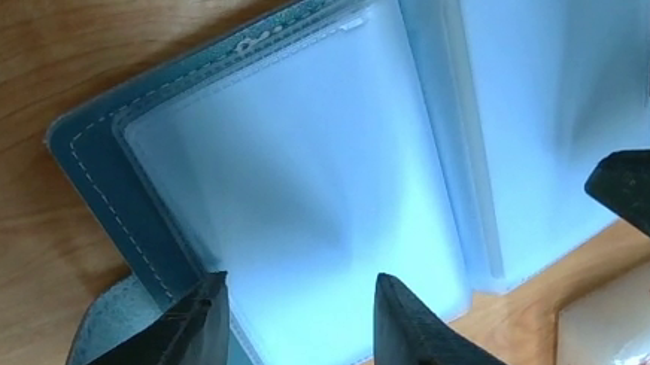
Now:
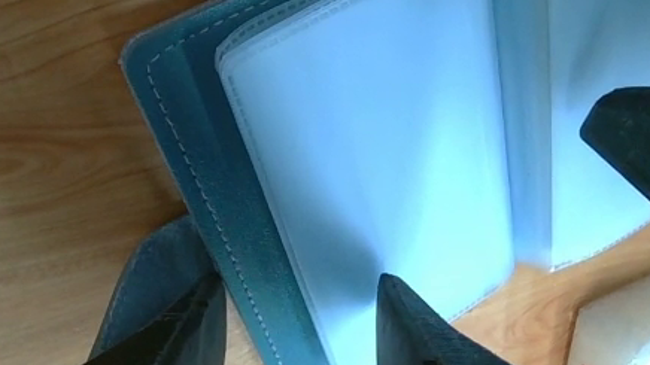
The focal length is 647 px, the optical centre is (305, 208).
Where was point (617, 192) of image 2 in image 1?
[572, 204]
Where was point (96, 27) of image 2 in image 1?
[19, 127]
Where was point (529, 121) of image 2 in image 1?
[461, 154]
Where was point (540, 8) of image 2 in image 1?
[449, 53]
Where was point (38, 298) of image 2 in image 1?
out of view
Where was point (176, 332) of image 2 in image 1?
on the gripper
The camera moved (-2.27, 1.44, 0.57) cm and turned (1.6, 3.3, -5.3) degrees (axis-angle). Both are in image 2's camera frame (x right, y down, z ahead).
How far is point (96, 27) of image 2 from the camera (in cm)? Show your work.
In image 1: (19, 127)
Lens distortion: small
Corrected for the turn = (19, 127) rotated by (-1.6, -3.3, 5.3) degrees = (-17, 115)
Disparity in x = -17 - 96 = -113 px
Pixels from centre = -17 - 305 = -322 px
Depth = (focal length * move right - pixels from centre * move ahead) / disparity = (647 * (-2.27) - (-322) * 0.57) / (-113) = (-1468.69 - (-183.54)) / (-113) = -1285.15 / (-113) = 11.4 cm
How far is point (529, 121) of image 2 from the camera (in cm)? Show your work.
In image 1: (461, 154)
Lens distortion: small
Corrected for the turn = (461, 154) rotated by (-1.6, -3.3, 5.3) degrees = (425, 185)
Disparity in x = 425 - 529 = -104 px
Pixels from centre = 425 - 305 = 120 px
Depth = (focal length * move right - pixels from centre * move ahead) / disparity = (647 * (-2.27) - 120 * 0.57) / (-104) = (-1468.69 - 68.4) / (-104) = -1537.09 / (-104) = 14.8 cm
